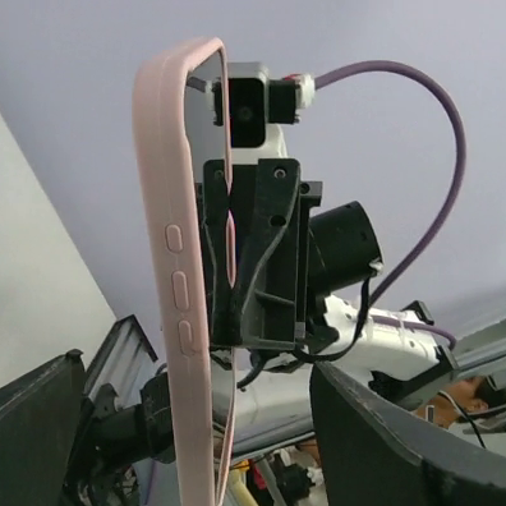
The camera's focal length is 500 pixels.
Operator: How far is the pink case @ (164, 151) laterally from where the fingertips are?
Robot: Left: 0.5 cm
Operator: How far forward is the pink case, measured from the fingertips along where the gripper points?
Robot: 1.3 cm
